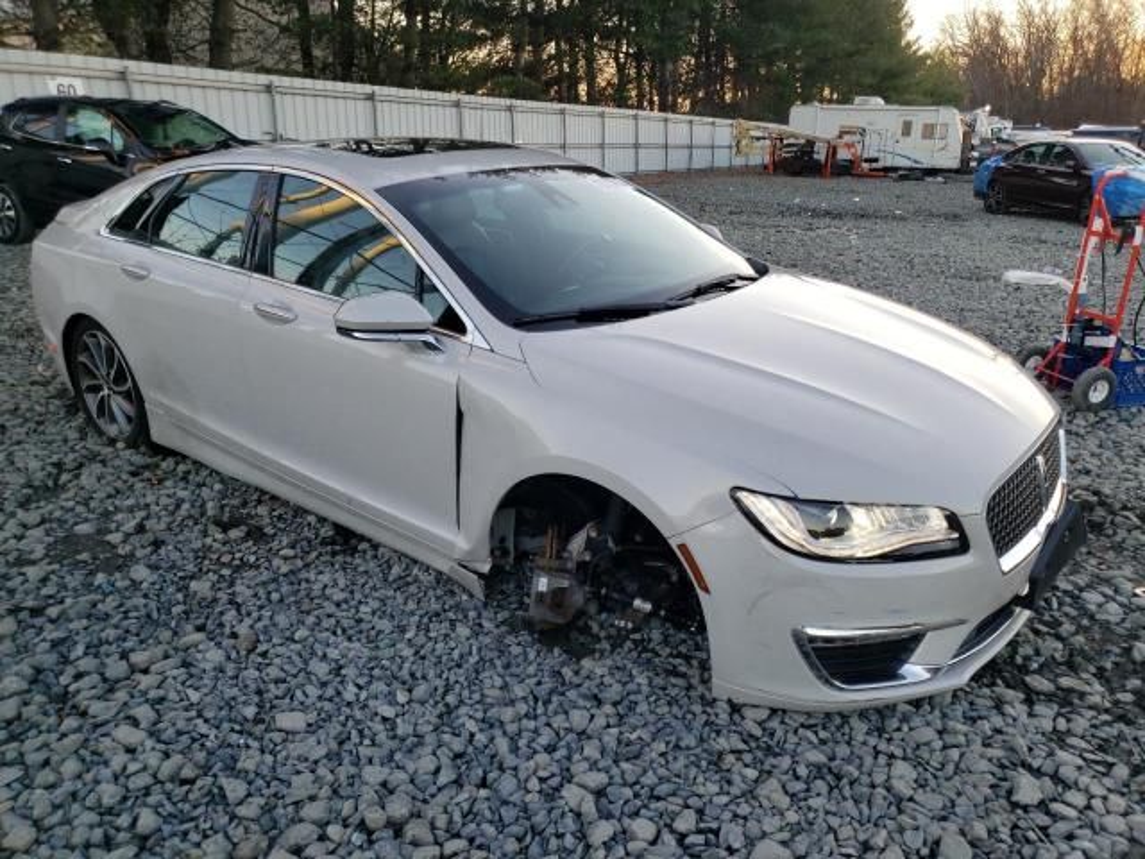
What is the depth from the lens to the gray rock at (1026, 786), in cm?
238.9
